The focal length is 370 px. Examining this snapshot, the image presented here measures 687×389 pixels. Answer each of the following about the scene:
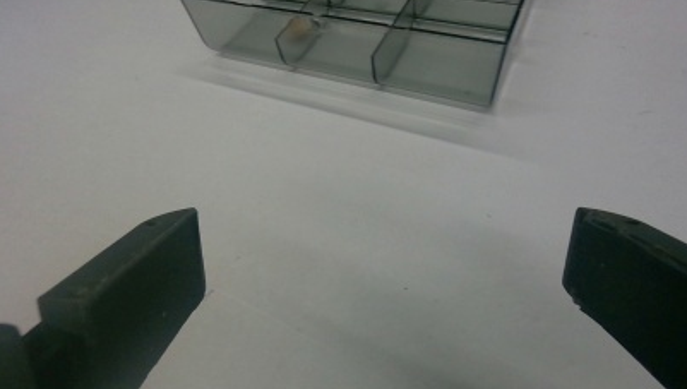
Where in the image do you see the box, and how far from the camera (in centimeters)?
(439, 72), 17.8 centimeters

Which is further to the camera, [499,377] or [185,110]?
[185,110]

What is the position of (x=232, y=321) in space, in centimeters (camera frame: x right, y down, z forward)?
(-4.4, 5.0, 14.7)

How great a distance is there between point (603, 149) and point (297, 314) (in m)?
0.153

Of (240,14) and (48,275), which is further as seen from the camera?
(240,14)

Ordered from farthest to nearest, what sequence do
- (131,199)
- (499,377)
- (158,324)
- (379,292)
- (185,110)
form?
(185,110)
(131,199)
(379,292)
(499,377)
(158,324)

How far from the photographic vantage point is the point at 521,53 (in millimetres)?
211

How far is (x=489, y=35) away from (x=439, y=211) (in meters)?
0.127

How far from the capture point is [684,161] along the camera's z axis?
0.516 feet

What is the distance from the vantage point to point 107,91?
250mm

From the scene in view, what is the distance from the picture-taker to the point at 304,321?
5.63 inches

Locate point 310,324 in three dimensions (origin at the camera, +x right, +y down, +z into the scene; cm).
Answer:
(-1.2, 5.0, 14.2)

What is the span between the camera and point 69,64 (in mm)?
277

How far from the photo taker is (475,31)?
22.4 centimetres

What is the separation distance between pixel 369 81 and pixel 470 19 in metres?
0.085

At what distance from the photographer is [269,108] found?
8.48 inches

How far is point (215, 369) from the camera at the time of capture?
13.8cm

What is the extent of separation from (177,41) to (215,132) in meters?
0.110
